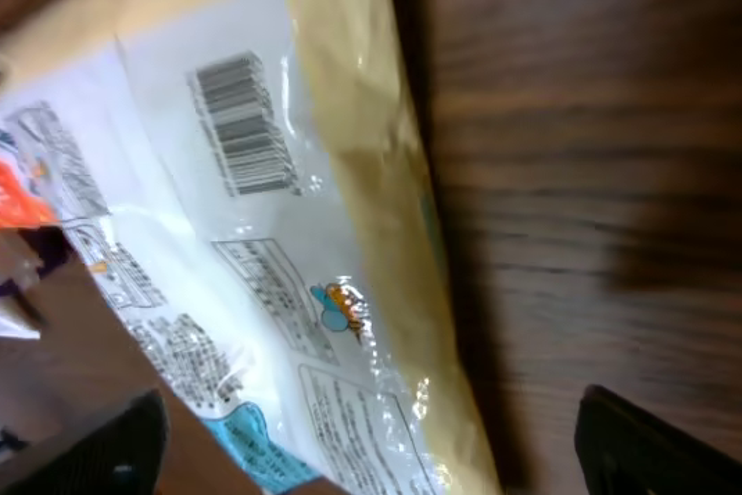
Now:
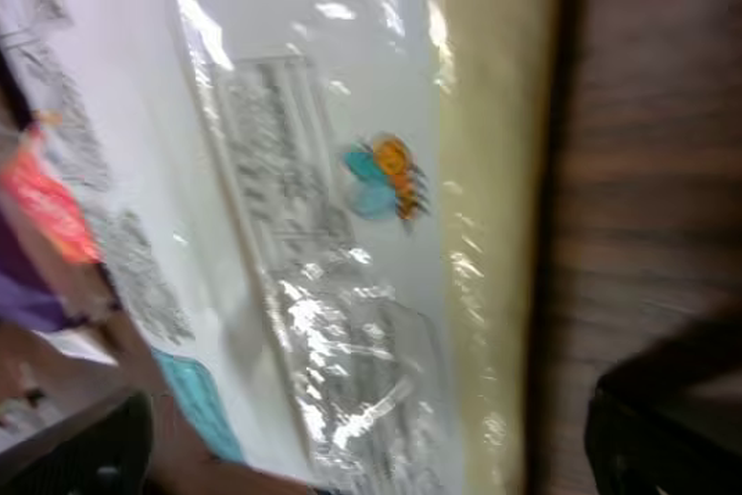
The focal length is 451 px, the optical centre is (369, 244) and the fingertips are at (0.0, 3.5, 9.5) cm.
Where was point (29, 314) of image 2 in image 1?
out of view
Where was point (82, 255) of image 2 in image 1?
[7, 222]
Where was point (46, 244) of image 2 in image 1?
out of view
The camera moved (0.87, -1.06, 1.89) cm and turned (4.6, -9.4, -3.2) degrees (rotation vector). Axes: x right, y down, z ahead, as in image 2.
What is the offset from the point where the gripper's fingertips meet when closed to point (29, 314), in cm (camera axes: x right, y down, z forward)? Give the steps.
In image 1: out of view, so can't triangulate
Depth ≈ 19.5 cm
Right of the camera ≈ -14.9 cm
Down from the camera ≈ 3.0 cm
Offset = (right, down, depth) - fingertips = (-14.9, 3.0, 19.5) - (0.0, 3.5, 9.5) = (-14.9, -0.5, 10.0) cm
Would the fingertips close on that exact spot? no
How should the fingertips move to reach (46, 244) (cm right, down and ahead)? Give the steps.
In image 1: out of view, so can't triangulate
Depth ≈ 19.3 cm
Right of the camera ≈ -14.0 cm
Down from the camera ≈ 0.0 cm
Offset = (right, down, depth) - fingertips = (-14.0, 0.0, 19.3) - (0.0, 3.5, 9.5) = (-14.0, -3.5, 9.8) cm
Would the fingertips close on that exact spot? no
